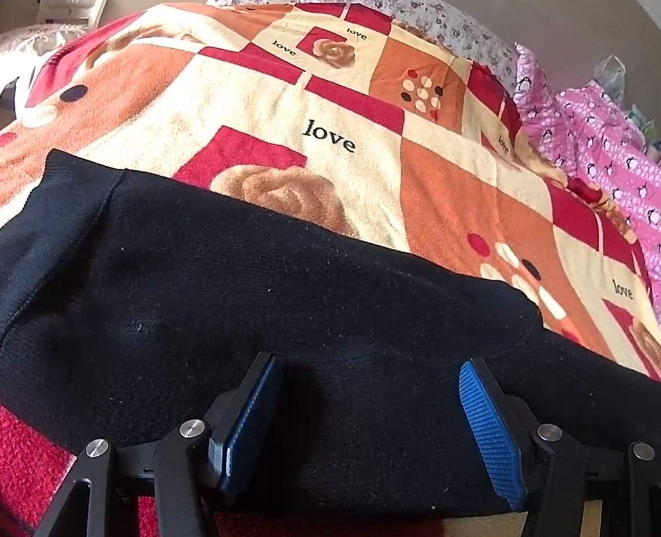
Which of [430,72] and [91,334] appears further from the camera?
[430,72]

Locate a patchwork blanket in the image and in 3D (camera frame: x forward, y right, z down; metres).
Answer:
(273,99), at (0.329, -0.063, -0.176)

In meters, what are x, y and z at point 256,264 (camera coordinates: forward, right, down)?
(0.146, -0.032, -0.002)

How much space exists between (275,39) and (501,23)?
107.6 centimetres

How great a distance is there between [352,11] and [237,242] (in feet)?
3.16

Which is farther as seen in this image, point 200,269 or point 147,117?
point 147,117

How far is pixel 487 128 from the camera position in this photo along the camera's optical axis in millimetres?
845

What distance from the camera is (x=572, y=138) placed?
1.03m

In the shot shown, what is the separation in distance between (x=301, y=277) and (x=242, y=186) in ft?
0.39

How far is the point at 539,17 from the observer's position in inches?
39.08

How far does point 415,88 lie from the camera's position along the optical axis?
734mm

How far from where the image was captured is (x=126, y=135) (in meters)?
0.23

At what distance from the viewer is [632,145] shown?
0.89 meters

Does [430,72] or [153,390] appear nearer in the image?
[153,390]

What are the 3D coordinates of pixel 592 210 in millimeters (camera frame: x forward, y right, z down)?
(466, 445, -106)

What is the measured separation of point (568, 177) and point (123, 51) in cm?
128.4

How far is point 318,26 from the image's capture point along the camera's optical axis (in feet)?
2.35

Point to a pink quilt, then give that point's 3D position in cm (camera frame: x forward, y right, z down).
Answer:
(650, 177), at (75.2, 104.6, -32.4)

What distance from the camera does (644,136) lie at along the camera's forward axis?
96.2 cm
